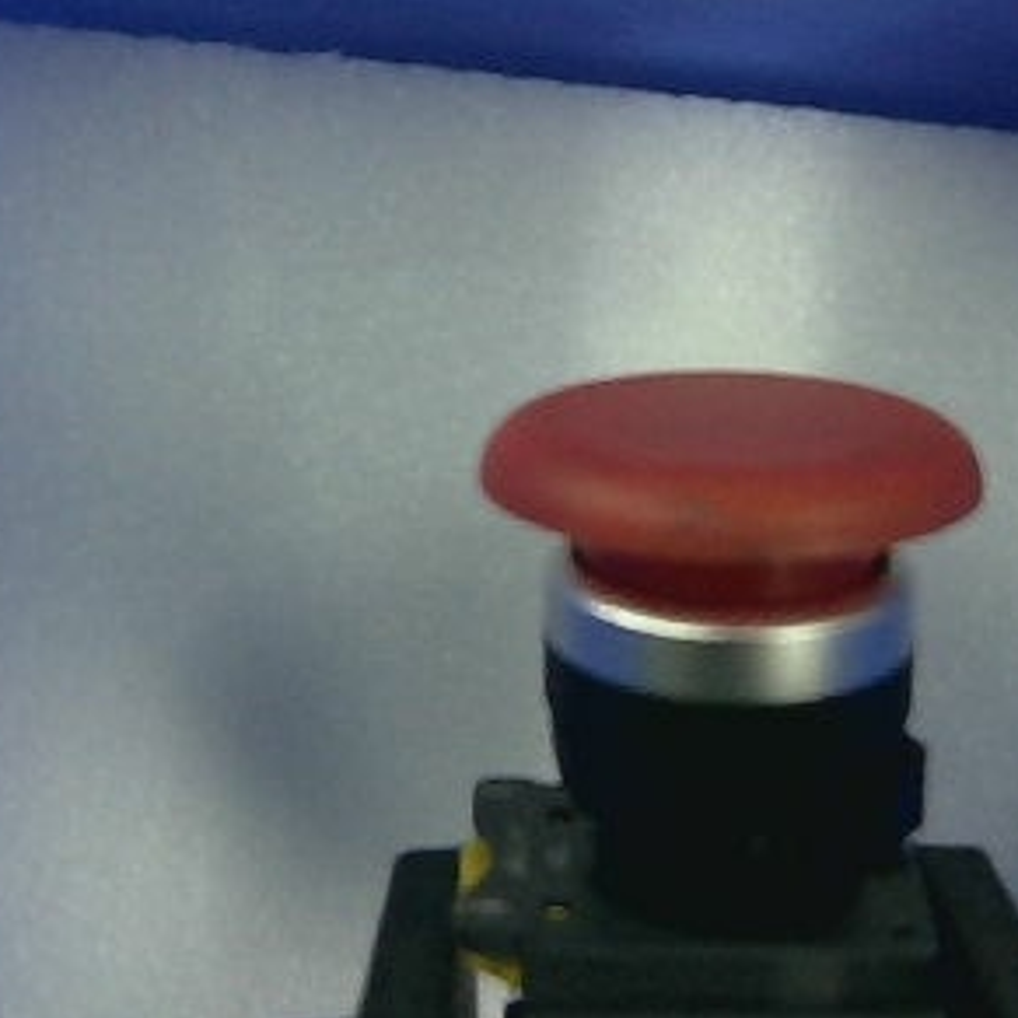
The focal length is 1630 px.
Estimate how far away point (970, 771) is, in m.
0.172
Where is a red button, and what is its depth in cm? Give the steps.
Pixel: (708, 491)
Opposite edges: (491, 495), (981, 495)
Apparent span = 981 - 491 = 490 px
Physical span ≈ 4.1 cm
Distance = focal length × physical span / apparent span = 1630 × 4.1 / 490 = 13.6 cm
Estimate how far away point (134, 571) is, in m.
0.172
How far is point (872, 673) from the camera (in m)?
0.128
